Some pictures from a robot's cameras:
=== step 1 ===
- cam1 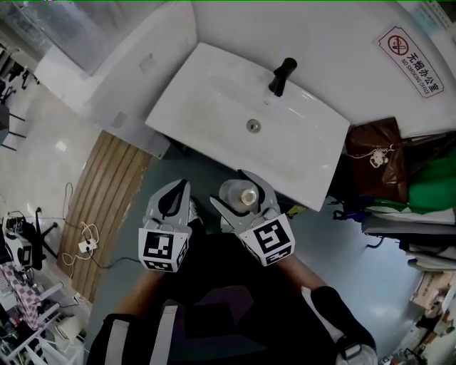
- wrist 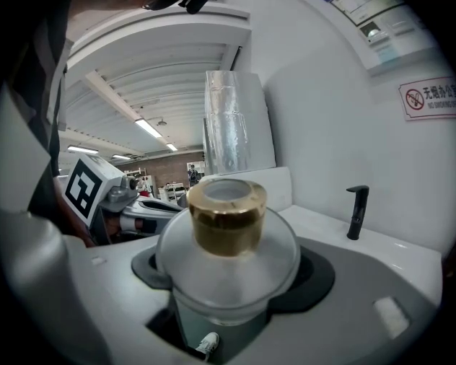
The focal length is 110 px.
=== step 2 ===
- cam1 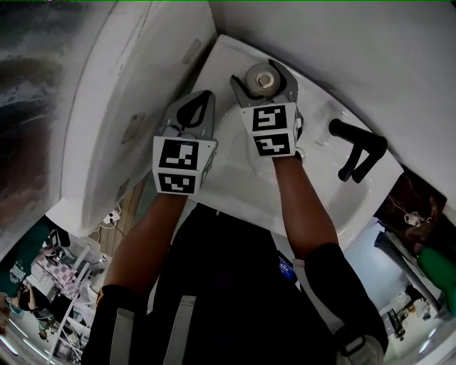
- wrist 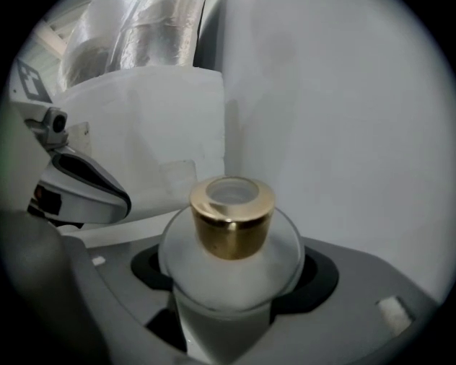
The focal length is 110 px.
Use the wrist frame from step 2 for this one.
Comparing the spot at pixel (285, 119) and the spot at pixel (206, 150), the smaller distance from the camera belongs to the spot at pixel (285, 119).
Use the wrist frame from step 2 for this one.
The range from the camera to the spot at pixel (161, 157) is 13.8cm.
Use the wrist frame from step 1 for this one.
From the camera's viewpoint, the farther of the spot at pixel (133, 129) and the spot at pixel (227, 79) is the spot at pixel (133, 129).
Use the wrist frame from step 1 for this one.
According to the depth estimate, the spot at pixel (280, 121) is 56.8cm from the camera.
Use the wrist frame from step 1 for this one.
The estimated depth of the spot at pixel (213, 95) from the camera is 50.2cm.
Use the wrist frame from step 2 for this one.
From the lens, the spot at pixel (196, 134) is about 14.9cm away.
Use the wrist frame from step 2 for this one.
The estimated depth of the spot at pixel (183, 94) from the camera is 12.1cm.
